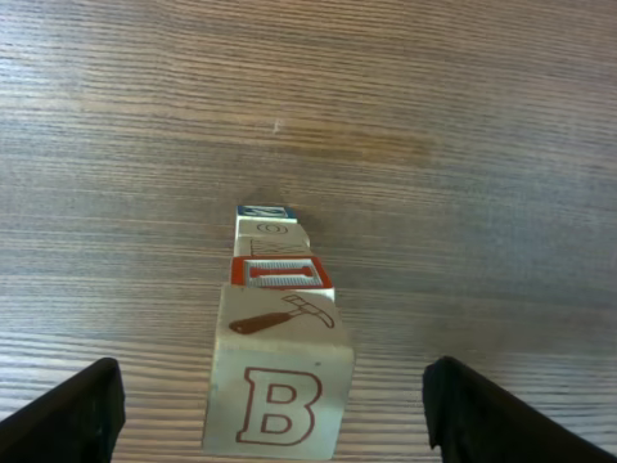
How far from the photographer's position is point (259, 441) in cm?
9.2

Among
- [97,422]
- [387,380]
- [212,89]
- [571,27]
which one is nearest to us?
[97,422]

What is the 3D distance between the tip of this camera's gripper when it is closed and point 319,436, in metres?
0.016

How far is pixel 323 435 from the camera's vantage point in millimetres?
94

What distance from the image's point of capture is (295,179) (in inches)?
9.00

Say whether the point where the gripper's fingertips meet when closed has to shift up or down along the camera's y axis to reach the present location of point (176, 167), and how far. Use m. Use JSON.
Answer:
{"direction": "up", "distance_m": 0.068}

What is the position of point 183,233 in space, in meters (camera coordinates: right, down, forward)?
(-0.069, 0.001, 0.227)

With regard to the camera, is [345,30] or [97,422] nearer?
[97,422]

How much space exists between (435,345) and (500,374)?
0.055 m

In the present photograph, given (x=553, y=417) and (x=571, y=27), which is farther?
(x=553, y=417)

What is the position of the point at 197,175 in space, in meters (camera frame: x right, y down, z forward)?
(-0.060, -0.030, 0.220)

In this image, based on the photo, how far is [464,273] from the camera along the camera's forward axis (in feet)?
0.852

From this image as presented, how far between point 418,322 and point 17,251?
0.773 feet

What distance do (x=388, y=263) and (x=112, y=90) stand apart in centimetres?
17.7

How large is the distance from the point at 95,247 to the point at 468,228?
21.3cm

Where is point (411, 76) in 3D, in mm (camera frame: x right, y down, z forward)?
(54, -82, 224)

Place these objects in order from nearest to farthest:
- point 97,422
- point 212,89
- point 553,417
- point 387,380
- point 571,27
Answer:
1. point 97,422
2. point 212,89
3. point 571,27
4. point 387,380
5. point 553,417

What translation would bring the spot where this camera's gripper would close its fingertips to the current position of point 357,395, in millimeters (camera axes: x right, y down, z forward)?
(39, 72, 177)

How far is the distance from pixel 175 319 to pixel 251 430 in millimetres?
162

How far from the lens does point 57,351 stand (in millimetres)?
233

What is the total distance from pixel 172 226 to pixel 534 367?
251 mm

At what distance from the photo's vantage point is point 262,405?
9.0 cm

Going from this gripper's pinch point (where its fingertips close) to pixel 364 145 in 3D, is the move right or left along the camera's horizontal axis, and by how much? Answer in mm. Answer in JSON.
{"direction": "right", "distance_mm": 37}

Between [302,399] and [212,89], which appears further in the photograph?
[212,89]

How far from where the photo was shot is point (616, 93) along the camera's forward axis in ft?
0.800

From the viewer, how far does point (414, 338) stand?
0.875 ft

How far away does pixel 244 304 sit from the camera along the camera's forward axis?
0.103 meters
